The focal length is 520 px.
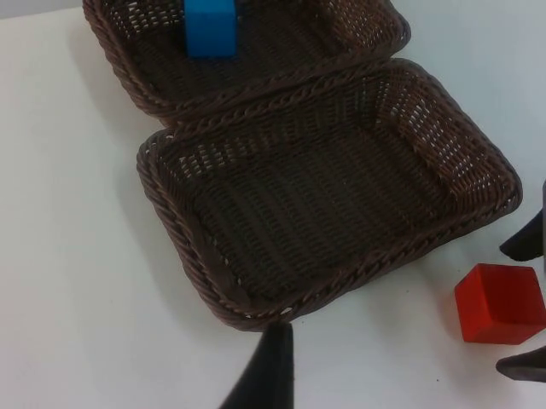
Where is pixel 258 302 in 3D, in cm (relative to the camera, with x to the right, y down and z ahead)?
(-1.5, 7.0, 41.5)

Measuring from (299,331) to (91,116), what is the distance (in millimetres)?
294

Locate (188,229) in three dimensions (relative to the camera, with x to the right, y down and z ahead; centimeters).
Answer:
(-6.6, 1.1, 39.1)

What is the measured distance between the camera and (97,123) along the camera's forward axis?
518 mm

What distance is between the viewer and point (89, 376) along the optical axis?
0.390 m

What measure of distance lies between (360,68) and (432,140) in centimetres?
9.8

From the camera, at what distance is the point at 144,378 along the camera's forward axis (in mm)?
393

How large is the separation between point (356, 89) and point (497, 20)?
29.7cm

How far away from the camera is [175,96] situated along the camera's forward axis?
0.523 metres

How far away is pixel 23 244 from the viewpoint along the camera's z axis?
441 millimetres

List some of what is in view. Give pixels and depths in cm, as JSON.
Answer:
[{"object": "blue cube", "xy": [209, 25], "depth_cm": 52.5}, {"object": "red cube", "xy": [501, 302], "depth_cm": 40.6}]

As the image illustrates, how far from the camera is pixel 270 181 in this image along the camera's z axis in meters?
0.487

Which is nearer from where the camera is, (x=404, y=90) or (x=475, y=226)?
(x=475, y=226)

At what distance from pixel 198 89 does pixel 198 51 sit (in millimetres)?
45

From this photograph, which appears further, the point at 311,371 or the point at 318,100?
the point at 318,100

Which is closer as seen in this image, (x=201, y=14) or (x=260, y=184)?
(x=260, y=184)

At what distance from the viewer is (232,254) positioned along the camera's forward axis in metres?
0.441

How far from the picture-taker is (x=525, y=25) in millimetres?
677
